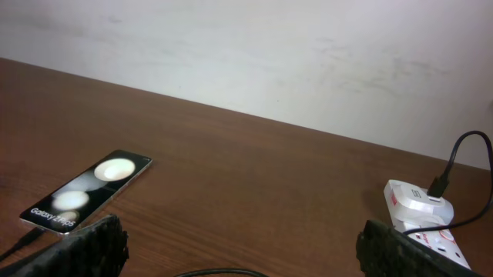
How far must I translate sideways so my jaws align with the phone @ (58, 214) in cm? Answer: left 22.1cm
How far are the gripper fingertips from the white power strip in cm? Answer: 31.7cm
How far forward must the end effector still travel before its fingertips draw even with the phone in cm? Answer: 15.6cm
